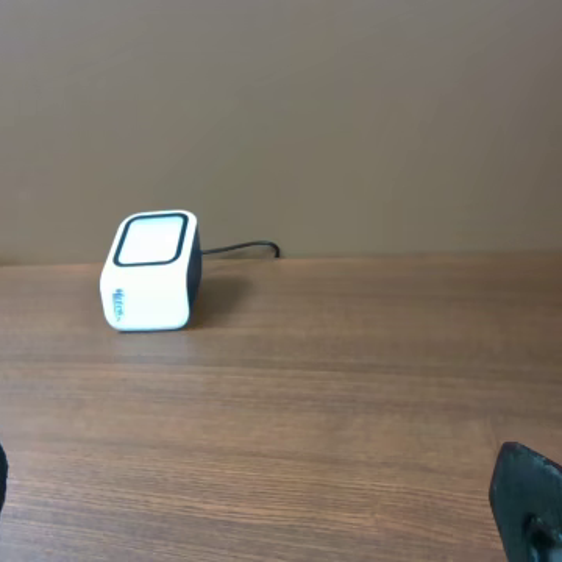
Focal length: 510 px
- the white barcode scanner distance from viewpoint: 49.7 cm
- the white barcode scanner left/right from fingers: left 9.8 cm
